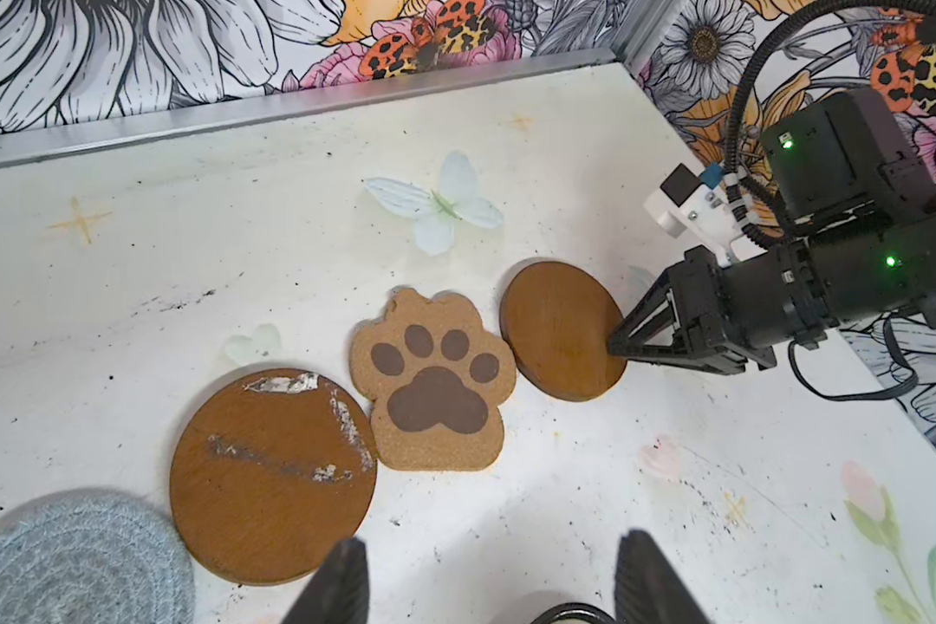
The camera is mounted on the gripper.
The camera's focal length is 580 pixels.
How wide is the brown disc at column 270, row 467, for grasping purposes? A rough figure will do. 108mm.
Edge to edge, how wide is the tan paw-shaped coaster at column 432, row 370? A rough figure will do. 114mm.
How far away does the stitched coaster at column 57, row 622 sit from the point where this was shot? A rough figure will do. 265mm.
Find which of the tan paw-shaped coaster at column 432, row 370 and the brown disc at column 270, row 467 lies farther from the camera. The tan paw-shaped coaster.
